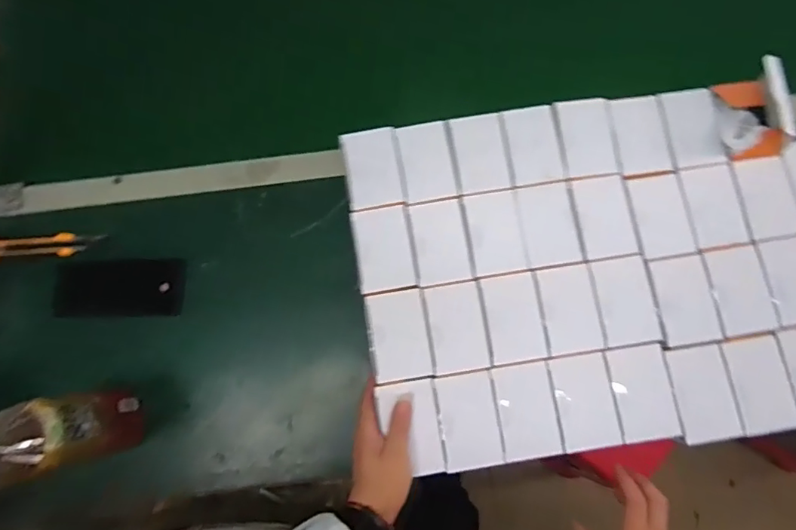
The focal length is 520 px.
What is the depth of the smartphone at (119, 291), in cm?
69.9
